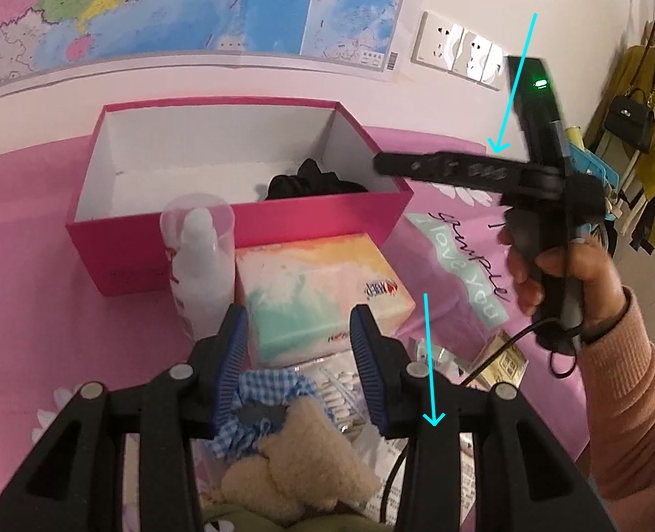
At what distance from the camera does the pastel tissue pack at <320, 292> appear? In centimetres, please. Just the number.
21.3
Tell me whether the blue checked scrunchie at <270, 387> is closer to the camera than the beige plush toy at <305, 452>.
no
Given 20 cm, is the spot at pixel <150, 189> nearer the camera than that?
no
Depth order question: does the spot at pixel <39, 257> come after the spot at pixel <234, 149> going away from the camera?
no
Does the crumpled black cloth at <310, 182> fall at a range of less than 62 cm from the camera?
yes
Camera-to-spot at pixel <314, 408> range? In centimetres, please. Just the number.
16.3
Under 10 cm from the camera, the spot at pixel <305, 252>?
no
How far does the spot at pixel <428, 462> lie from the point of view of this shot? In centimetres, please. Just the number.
5.0
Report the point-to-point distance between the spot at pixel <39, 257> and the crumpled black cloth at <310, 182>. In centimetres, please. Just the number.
30.9
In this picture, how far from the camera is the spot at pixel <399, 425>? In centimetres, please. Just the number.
6.8
